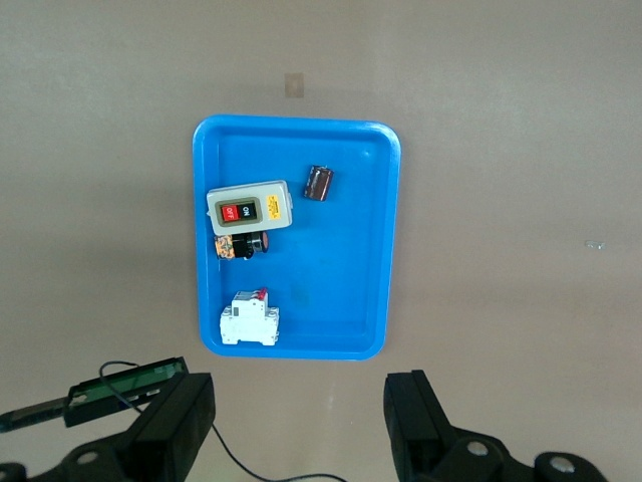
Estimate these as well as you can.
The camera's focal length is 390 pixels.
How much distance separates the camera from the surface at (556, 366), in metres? Approx. 0.605 m.
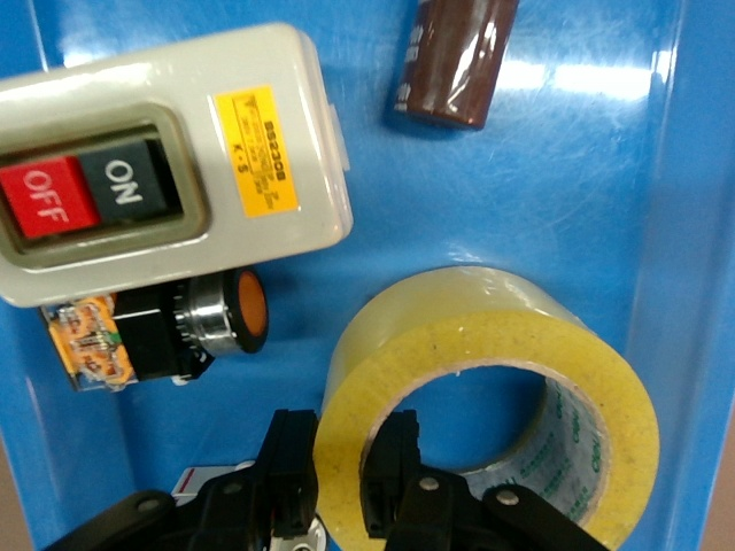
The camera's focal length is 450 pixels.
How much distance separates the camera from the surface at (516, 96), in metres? Approx. 0.155 m.
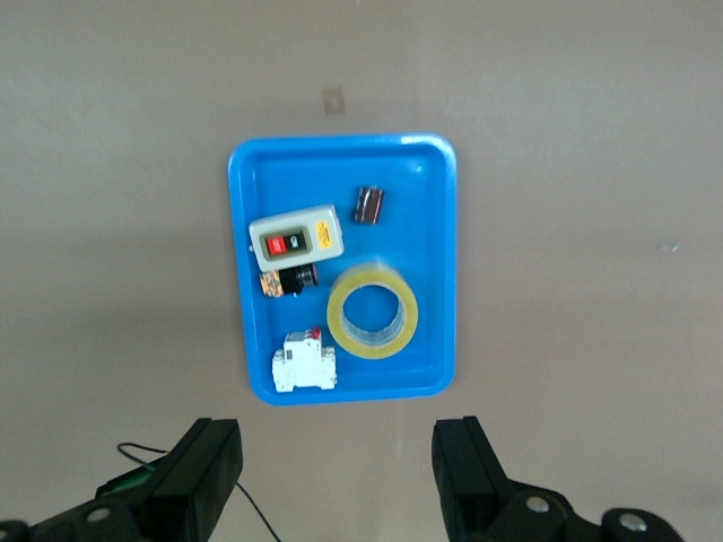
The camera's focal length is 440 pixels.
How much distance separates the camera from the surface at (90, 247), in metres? Approx. 0.534 m.
